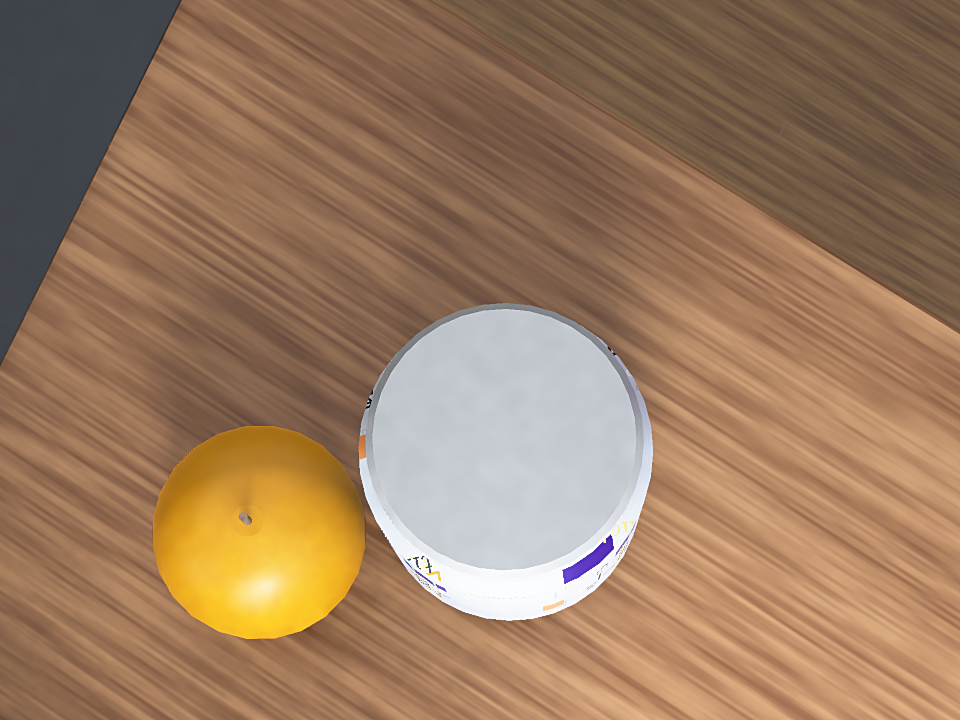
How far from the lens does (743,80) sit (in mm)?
1499

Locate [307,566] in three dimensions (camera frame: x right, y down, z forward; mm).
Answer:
(-49, 58, 675)

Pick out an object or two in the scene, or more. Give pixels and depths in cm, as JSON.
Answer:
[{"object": "jar", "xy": [506, 460], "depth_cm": 62.0}]

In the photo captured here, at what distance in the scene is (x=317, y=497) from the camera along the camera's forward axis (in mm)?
679

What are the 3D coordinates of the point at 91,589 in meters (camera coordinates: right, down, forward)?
(-0.118, 0.070, 0.727)

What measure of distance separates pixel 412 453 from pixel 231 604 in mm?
89

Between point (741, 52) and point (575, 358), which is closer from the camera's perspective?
point (575, 358)

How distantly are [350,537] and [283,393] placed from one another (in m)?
0.069

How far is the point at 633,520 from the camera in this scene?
636mm

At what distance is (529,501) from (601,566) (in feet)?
0.144

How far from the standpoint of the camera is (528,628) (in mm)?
721

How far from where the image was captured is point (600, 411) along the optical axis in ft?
2.038

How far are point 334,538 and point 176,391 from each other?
0.288 feet

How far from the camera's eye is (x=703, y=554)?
2.375 ft

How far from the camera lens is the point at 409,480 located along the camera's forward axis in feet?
2.032

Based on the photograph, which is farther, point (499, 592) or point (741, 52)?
point (741, 52)

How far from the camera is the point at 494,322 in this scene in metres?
0.626

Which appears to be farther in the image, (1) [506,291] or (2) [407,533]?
(1) [506,291]
